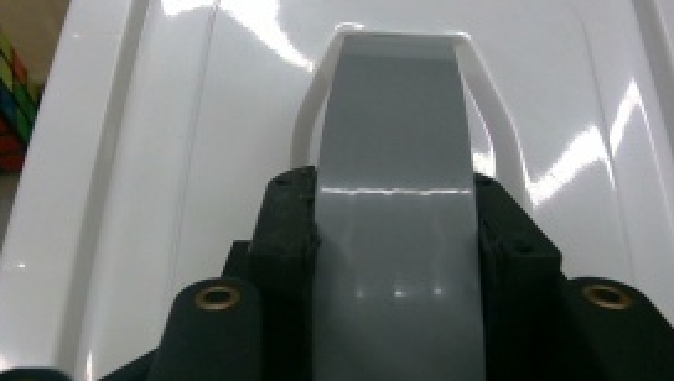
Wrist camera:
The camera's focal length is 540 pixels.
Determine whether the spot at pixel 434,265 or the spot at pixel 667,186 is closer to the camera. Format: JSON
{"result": "spot at pixel 434,265"}

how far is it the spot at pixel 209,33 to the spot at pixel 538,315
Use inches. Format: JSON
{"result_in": 5}

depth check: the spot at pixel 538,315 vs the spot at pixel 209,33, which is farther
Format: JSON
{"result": "spot at pixel 209,33"}

